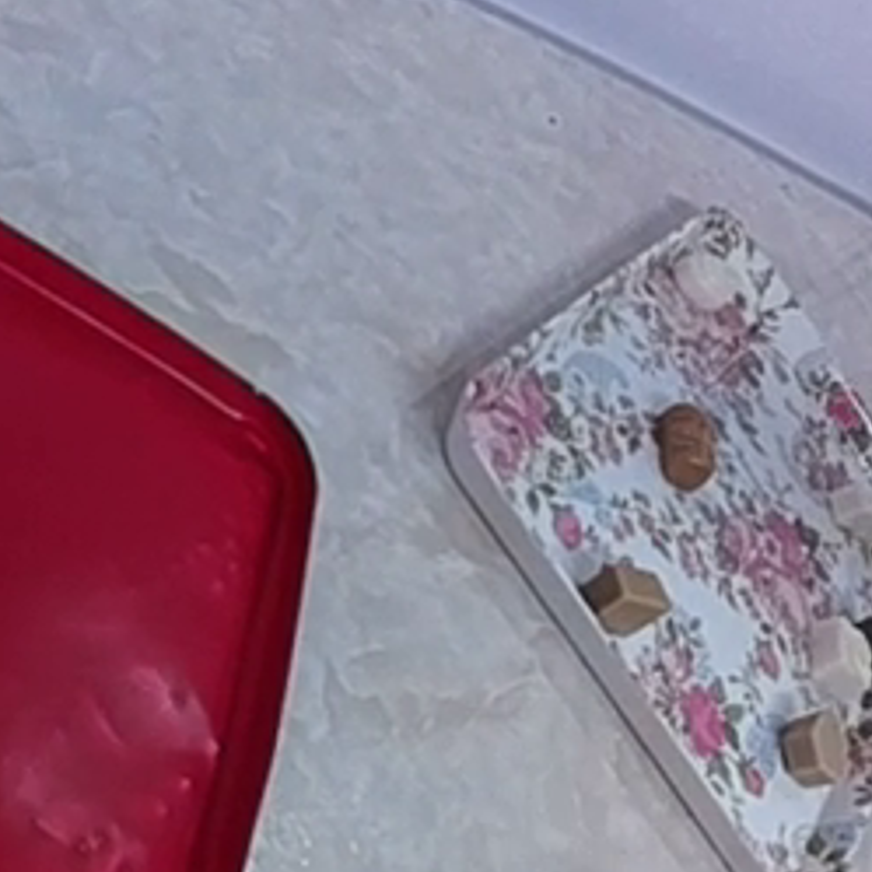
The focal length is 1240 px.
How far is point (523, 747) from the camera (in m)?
0.34
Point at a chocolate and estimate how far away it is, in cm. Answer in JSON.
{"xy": [688, 450], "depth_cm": 44.6}
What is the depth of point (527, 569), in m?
0.37
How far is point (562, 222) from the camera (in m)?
0.50
